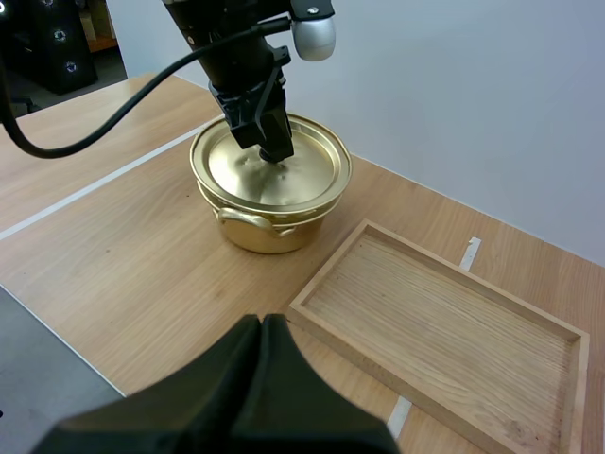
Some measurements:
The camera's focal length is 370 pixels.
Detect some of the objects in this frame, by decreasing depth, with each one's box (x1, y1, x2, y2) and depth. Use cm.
- gold pot: [198, 182, 337, 253], 38.1 cm
- wooden tray: [288, 220, 589, 454], 34.0 cm

